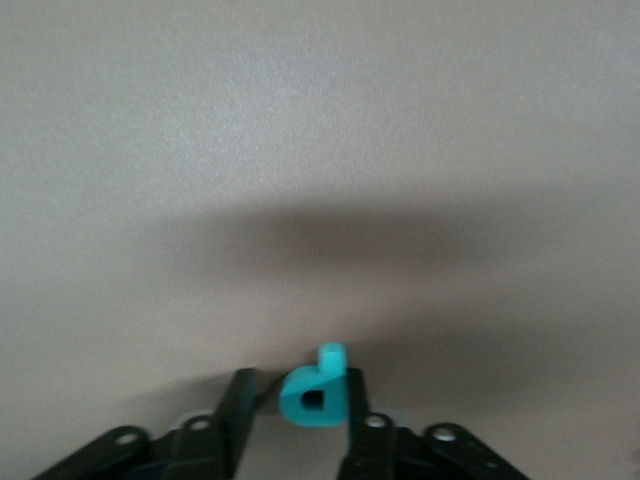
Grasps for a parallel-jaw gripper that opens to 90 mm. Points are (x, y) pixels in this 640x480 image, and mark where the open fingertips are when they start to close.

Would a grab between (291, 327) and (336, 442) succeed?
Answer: Yes

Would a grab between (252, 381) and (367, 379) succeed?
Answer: Yes

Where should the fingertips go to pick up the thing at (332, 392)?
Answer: [[251, 379], [368, 382]]

